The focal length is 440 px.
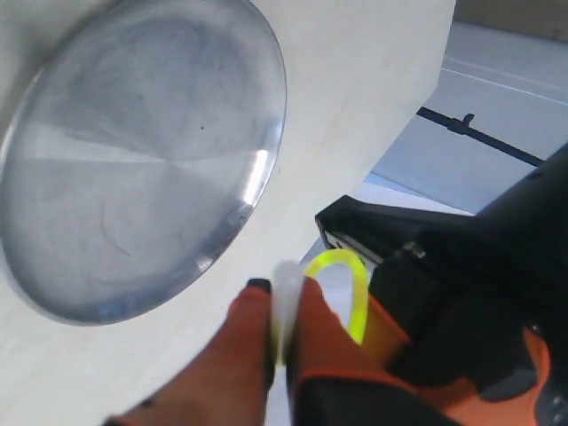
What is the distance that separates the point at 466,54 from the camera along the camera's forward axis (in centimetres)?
148.6

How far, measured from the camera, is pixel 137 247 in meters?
0.342

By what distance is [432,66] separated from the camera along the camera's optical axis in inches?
31.14

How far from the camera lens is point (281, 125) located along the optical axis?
41.2 centimetres

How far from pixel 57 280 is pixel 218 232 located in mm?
158

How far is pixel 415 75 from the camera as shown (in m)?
0.738

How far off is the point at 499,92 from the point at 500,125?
140 mm

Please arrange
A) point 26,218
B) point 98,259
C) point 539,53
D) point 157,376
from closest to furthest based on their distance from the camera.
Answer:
point 26,218, point 98,259, point 157,376, point 539,53

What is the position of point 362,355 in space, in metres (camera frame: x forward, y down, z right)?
(0.079, 0.029, 0.014)

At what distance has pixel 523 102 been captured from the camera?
1.339 m

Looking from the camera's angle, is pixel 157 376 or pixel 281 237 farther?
pixel 281 237

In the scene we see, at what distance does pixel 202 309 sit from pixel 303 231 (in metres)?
0.201

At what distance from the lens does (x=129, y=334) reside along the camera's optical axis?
387 millimetres

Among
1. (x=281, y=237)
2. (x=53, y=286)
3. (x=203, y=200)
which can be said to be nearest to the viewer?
(x=53, y=286)

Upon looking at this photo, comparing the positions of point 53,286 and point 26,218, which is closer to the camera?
point 26,218

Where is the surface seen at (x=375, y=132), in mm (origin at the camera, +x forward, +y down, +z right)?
(697, -98, 148)

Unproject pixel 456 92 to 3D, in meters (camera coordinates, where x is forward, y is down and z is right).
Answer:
(1.400, -0.323, 0.552)

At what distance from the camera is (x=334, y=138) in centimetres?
56.9

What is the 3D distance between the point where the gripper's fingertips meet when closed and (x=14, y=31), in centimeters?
18.8

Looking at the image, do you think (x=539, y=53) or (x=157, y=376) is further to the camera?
(x=539, y=53)

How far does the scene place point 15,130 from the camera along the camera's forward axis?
0.709 ft

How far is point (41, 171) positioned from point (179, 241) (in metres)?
0.152

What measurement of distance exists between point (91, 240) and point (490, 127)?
1262 millimetres

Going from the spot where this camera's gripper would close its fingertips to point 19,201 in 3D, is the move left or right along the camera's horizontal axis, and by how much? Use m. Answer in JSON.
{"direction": "left", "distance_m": 0.144}

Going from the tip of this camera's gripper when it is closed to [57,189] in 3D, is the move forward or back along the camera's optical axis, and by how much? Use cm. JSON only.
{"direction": "forward", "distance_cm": 14.2}

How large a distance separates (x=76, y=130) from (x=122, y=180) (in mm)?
55

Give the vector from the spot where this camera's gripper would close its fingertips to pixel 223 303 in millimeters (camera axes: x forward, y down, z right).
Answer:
(392, 97, -69)
